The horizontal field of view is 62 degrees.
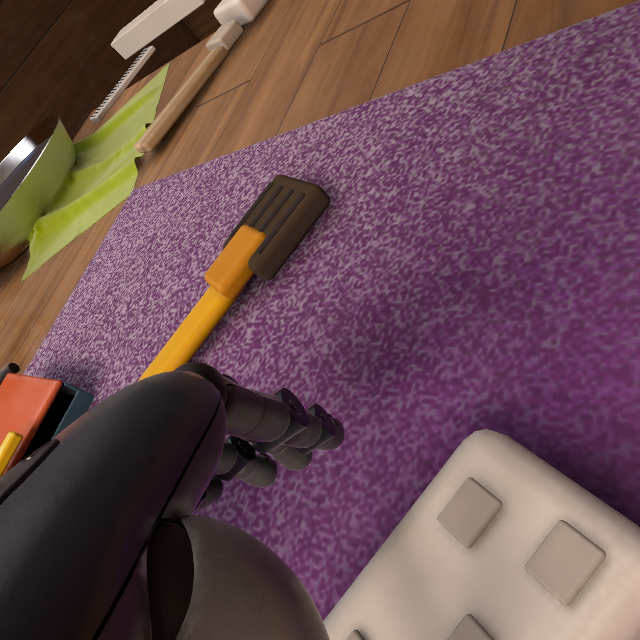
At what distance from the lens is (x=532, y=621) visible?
160 millimetres

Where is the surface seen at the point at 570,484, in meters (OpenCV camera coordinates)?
(0.084, 0.055, 0.178)

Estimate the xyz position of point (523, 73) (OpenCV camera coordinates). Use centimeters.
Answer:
(13.9, -16.9, 36.4)

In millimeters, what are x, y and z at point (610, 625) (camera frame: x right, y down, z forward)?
(83, 87, 151)

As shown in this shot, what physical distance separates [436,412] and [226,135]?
533mm

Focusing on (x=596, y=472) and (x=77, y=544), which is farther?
(x=596, y=472)

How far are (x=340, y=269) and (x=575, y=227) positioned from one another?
0.156 m

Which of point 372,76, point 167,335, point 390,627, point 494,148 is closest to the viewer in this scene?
point 390,627

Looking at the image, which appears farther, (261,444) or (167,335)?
(167,335)

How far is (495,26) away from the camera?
437 mm

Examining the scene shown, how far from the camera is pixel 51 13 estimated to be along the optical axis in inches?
65.66

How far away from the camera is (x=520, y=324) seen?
0.872 feet

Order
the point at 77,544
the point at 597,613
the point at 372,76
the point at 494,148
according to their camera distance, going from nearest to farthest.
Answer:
the point at 77,544
the point at 597,613
the point at 494,148
the point at 372,76

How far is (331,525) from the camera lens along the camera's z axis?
273mm

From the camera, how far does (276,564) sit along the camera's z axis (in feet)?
0.329

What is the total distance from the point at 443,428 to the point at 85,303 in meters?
0.524

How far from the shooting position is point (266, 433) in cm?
16.6

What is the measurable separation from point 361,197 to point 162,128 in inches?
20.48

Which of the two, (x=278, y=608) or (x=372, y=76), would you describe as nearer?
(x=278, y=608)

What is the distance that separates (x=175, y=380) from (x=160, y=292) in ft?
1.408

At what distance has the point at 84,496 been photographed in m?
0.086

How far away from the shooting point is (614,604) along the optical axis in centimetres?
15.2

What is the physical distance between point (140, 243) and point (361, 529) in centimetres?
48.5
